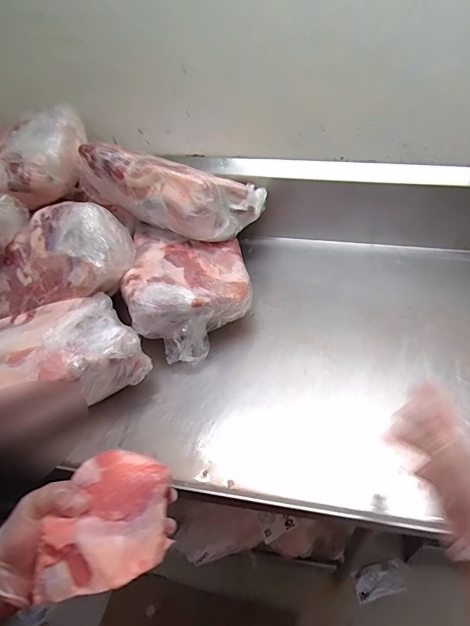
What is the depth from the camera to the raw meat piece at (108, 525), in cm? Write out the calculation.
Edge pixels: (103, 452), (102, 592)
Actual size parallel to the image plane ≈ 13.8 cm
Apparent size = √((103 − 102)² + (592 − 452)²) = 140 px
Focal length ≈ 370 px
Depth = focal length × actual size ÷ apparent size = 370 × 13.8 ÷ 140 = 36.5 cm
